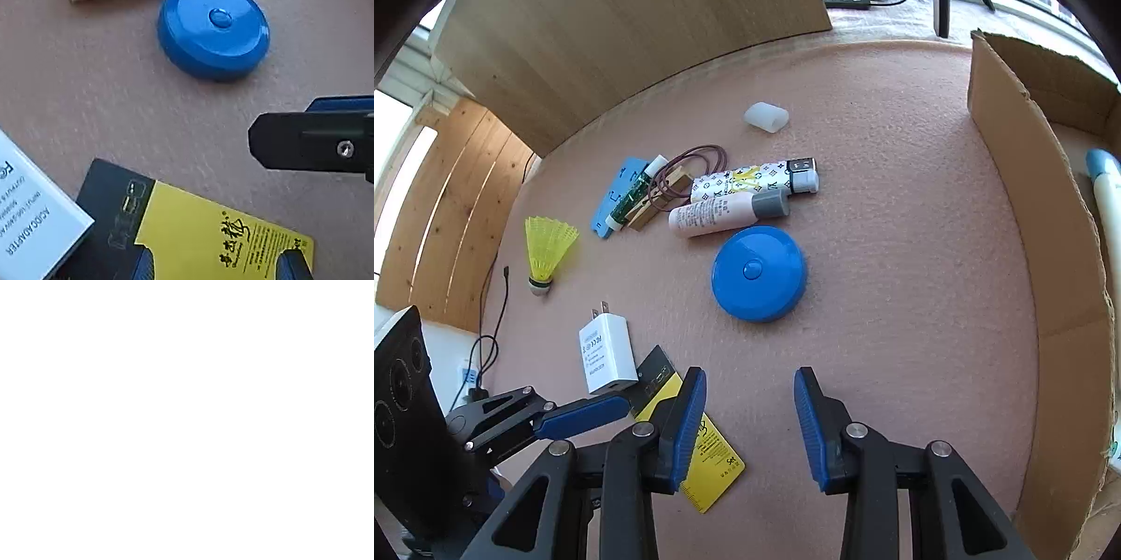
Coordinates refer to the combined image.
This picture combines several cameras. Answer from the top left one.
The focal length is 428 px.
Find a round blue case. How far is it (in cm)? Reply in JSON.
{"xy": [214, 28], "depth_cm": 17.6}
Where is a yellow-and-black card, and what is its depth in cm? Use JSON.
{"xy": [214, 263], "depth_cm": 15.2}
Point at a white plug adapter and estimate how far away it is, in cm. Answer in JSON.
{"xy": [3, 211], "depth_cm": 11.2}
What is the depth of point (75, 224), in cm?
11.9
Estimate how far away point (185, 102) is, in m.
0.174
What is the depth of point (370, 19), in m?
0.243
